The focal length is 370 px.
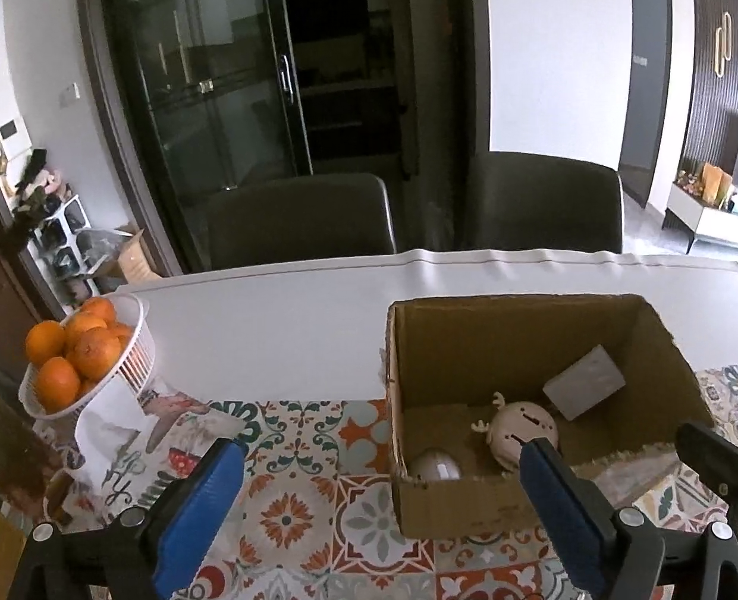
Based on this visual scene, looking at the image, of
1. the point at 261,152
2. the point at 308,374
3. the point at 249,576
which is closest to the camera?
the point at 249,576

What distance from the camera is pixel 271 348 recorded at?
0.482 meters

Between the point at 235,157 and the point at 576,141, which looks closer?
the point at 576,141

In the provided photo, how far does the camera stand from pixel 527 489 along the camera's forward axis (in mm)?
96

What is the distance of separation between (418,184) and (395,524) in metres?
1.550

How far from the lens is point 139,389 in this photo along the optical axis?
43.0 centimetres

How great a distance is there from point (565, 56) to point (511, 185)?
2.741ft

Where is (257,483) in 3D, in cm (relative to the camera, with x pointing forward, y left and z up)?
(33.0, 11.8, -18.5)

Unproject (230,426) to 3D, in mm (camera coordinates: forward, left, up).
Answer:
(357, 151, -132)

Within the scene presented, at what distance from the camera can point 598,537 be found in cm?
5.5

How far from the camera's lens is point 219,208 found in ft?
2.216

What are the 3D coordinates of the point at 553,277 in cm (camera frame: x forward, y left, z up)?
(54.2, -29.9, 4.3)

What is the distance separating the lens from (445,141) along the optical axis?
4.854ft

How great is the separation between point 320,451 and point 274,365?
0.145 metres

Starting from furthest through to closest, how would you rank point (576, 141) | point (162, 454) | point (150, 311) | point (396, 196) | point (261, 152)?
point (396, 196) > point (261, 152) > point (576, 141) > point (150, 311) > point (162, 454)

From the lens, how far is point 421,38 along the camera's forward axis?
3.924ft

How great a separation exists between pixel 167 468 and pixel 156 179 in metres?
1.600

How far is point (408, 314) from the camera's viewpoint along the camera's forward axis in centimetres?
28.9

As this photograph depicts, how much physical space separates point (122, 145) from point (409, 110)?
4.163ft

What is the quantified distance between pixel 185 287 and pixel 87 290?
4.415 feet

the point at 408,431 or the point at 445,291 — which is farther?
the point at 445,291

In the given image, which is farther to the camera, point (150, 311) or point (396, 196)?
point (396, 196)

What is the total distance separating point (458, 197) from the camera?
5.383 feet
